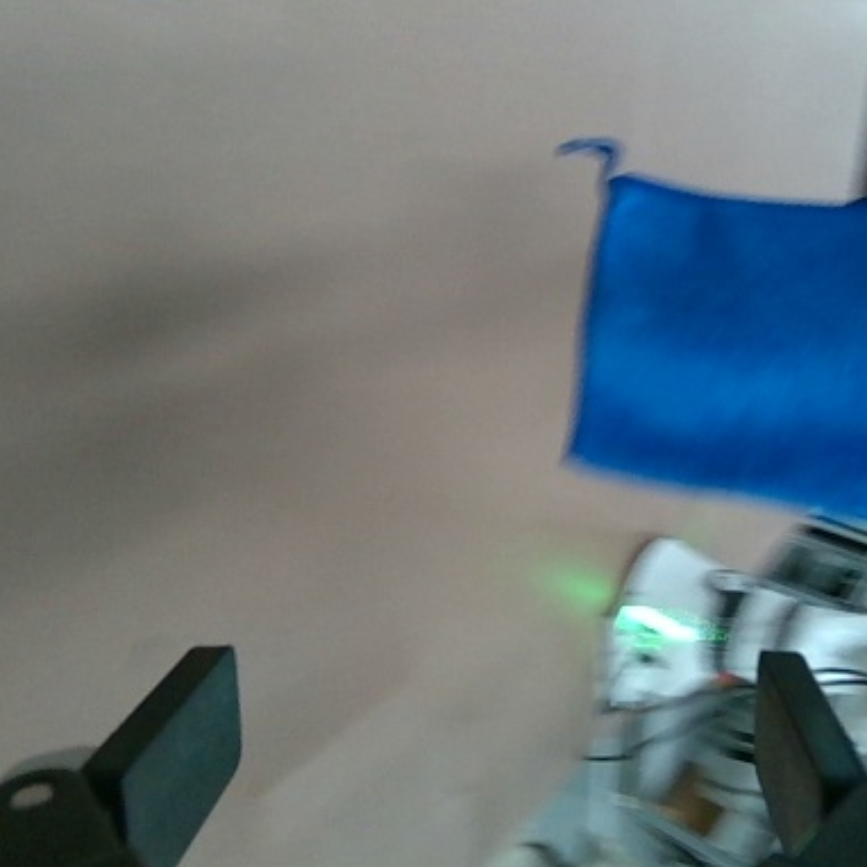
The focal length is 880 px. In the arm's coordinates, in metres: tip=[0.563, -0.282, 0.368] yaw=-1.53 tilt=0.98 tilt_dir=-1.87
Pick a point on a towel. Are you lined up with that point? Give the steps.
Towel: pixel (759, 337)
Going straight down, the gripper lands: left of the image
Gap right in the image ~ 0.250 m
Gap up in the image ~ -0.009 m
Image right, in the arm's axes = (cos(yaw), sin(yaw)) = (cos(-1.53), sin(-1.53)) = (0.041, -0.999)
Image up, in the arm's axes = (-sin(yaw), cos(yaw)) = (0.999, 0.041)
Move = gap right * image right + gap up * image up = 0.250 * (0.041, -0.999) + (-0.009) * (0.999, 0.041) = (0.001, -0.250) m
Goal = tip + move = (0.563, -0.282) + (0.001, -0.250) = (0.564, -0.532) m
Distance to move = sqrt(0.001**2 + (-0.250)**2) = 0.250 m
Lined up (within 0.02 m)? 0.250 >= 0.02, so no
